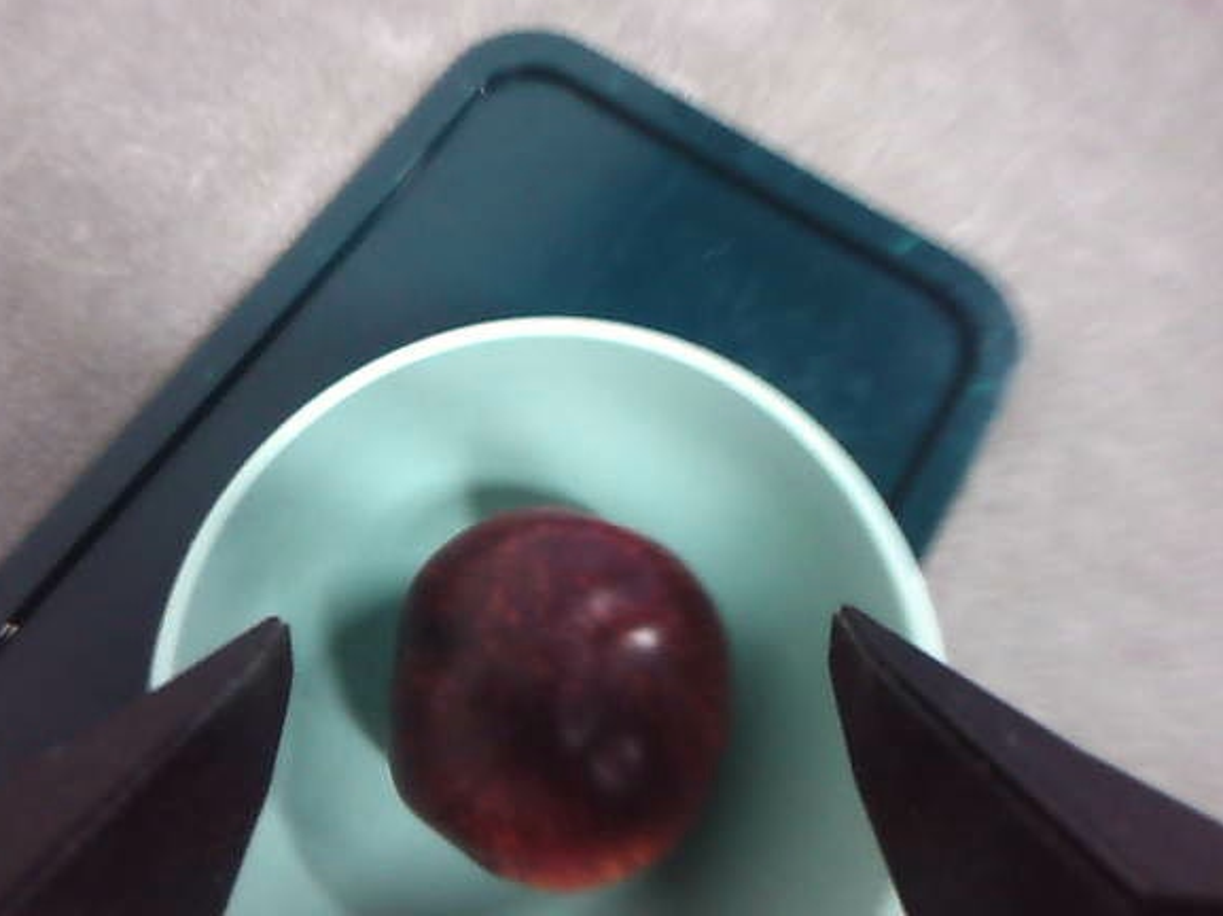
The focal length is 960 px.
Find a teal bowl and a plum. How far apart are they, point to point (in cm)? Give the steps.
Teal bowl: pixel (761, 495), depth ≈ 18.7 cm
Plum: pixel (564, 696), depth ≈ 14.6 cm
Difference in the image plane ≈ 4.7 cm
Depth difference = 18.7 − 14.6 = 4.1 cm
Total distance = √(difference in the image plane² + depth difference²) = √(4.7² + 4.1²) = 6.2 cm
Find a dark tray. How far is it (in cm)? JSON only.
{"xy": [613, 196], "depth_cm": 24.9}
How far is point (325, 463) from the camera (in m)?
0.176
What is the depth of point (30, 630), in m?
0.203
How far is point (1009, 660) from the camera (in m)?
0.211
